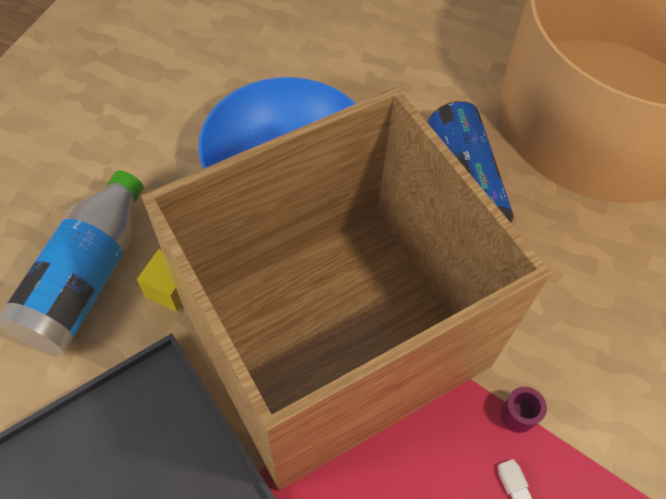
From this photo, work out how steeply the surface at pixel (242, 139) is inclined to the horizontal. 33 degrees
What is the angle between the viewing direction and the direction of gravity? 30 degrees
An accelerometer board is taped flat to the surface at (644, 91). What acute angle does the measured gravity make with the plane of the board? 90 degrees
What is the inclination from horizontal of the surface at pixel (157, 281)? 0 degrees
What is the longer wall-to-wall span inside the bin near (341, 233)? 19.3 cm
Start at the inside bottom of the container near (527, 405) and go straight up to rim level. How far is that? 2.5 cm
